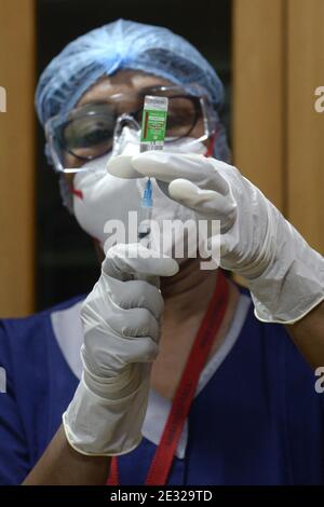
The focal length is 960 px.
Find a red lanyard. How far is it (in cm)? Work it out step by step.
Pixel: (185, 388)
Endpoints: (146, 483), (224, 274)
Size in pixels = sqrt((224 - 146)^2 + (483 - 274)^2) = 223 px
Physical size ≈ 20.8 cm
Depth = focal length * physical size / size in pixels = 960 * 20.8 / 223 = 89.5 cm
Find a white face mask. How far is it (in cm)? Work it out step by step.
Pixel: (126, 199)
Endpoints: (73, 194), (194, 214)
Size in pixels = sqrt((194 - 73)^2 + (214 - 194)^2) = 123 px
Physical size ≈ 11.0 cm
Depth = focal length * physical size / size in pixels = 960 * 11.0 / 123 = 85.9 cm
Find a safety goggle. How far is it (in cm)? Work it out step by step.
Pixel: (119, 112)
Endpoints: (48, 140), (210, 104)
Size in pixels = sqrt((210 - 48)^2 + (140 - 104)^2) = 166 px
Physical size ≈ 15.6 cm
Depth = focal length * physical size / size in pixels = 960 * 15.6 / 166 = 90.2 cm
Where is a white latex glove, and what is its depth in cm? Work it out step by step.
Pixel: (117, 353)
Endpoints: (97, 454), (138, 245)
Size in pixels = sqrt((138 - 97)^2 + (454 - 245)^2) = 213 px
Physical size ≈ 17.2 cm
Depth = focal length * physical size / size in pixels = 960 * 17.2 / 213 = 77.5 cm
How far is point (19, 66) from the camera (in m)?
1.000
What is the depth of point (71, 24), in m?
1.000
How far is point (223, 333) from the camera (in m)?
0.926
